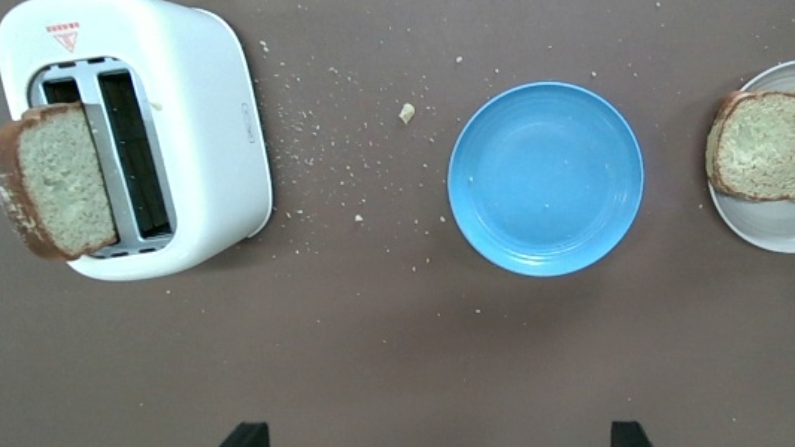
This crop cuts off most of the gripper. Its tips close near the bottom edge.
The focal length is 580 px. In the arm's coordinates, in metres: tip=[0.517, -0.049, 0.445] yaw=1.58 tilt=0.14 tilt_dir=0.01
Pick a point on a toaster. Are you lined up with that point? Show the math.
Toaster: at (154, 67)
Going straight down, the gripper lands at: (469, 179)
Error right in the picture ≈ -0.227 m
Error up in the picture ≈ 0.112 m
Picture right, in the arm's axes = (cos(yaw), sin(yaw)) = (cos(1.58), sin(1.58)) = (-0.009, 1.000)
Picture up, in the arm's axes = (-sin(yaw), cos(yaw)) = (-1.000, -0.009)
Move = error right × picture right + error up × picture up = -0.227 × (-0.009, 1.000) + 0.112 × (-1.000, -0.009) = (-0.110, -0.228) m
Goal = tip + move = (0.517, -0.049) + (-0.110, -0.228) = (0.407, -0.277) m
Distance to move = √((-0.110)² + (-0.228)²) = 0.253 m
Lined up (within 0.02 m)? 0.253 ≥ 0.02, so no
